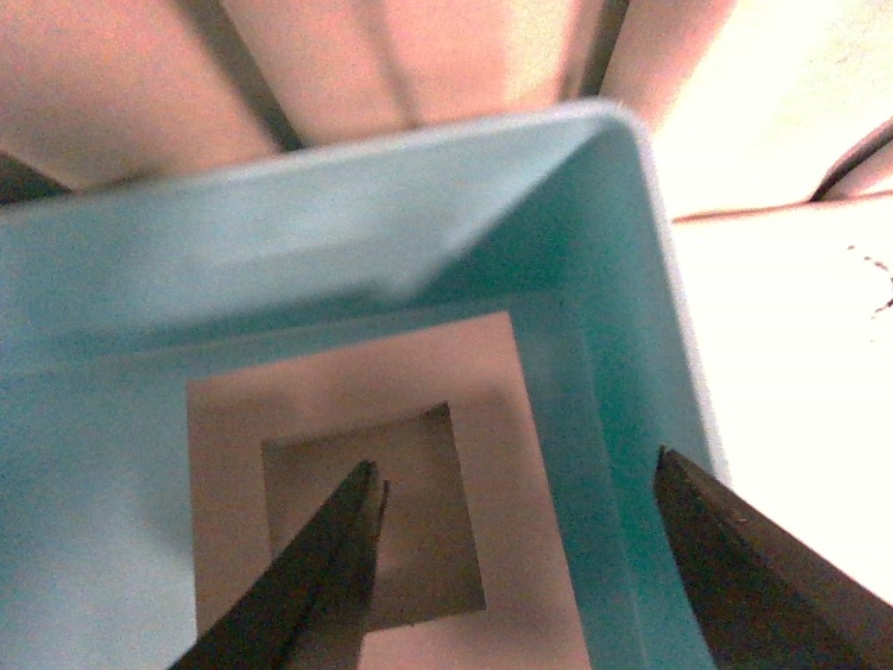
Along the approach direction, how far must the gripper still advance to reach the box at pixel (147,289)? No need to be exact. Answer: around 4 inches
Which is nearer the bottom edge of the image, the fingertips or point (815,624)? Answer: point (815,624)
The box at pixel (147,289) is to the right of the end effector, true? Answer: no
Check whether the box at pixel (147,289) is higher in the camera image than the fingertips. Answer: yes
